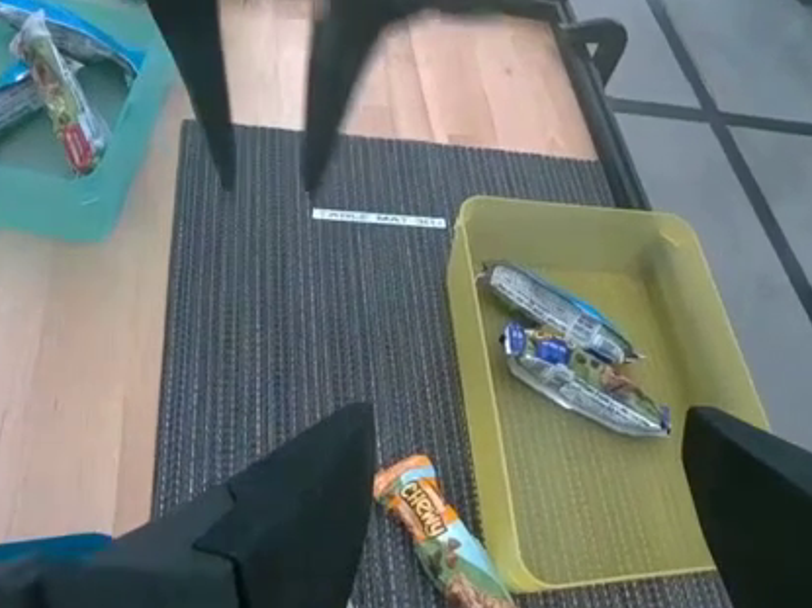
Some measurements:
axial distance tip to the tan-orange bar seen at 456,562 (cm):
18.4
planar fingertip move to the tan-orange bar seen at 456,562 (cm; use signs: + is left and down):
1.9, 18.2
